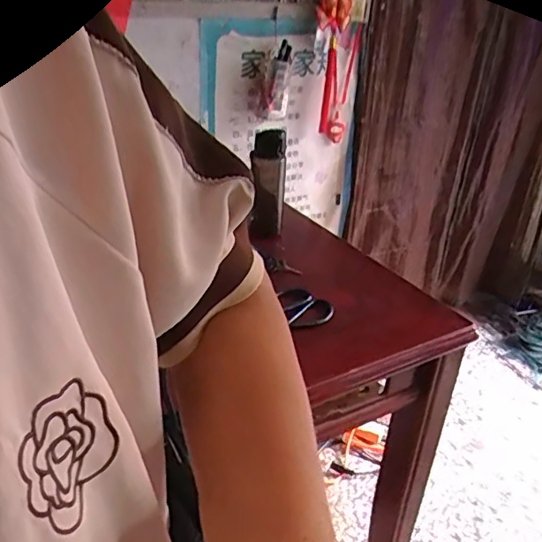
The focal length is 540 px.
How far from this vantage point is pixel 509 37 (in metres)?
1.29

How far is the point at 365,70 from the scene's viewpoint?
136.9 centimetres

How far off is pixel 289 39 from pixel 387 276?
652mm

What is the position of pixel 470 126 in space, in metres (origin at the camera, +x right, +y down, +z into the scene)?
(0.548, -0.397, 1.487)

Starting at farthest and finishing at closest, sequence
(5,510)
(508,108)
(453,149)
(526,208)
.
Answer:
1. (526,208)
2. (453,149)
3. (508,108)
4. (5,510)

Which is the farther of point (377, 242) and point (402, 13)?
point (377, 242)

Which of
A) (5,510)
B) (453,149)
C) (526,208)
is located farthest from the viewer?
(526,208)

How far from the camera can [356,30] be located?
130.0 centimetres

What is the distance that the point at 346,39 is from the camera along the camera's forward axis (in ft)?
4.30

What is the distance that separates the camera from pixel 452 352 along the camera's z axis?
84.5 centimetres

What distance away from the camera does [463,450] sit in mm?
1567

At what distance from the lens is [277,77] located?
1.25 meters

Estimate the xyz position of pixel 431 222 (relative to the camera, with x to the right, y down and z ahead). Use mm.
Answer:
(501, -153, 1689)

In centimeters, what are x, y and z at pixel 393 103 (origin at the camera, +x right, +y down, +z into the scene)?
(31.8, -43.6, 140.6)

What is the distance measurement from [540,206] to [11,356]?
1905 millimetres

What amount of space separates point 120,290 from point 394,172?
1476 mm

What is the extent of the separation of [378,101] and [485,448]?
1031 mm

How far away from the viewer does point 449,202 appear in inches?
65.94

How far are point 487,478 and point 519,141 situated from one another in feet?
3.07

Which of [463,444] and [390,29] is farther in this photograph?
[463,444]

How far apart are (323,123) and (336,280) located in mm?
575

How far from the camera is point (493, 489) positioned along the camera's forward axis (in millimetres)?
1470
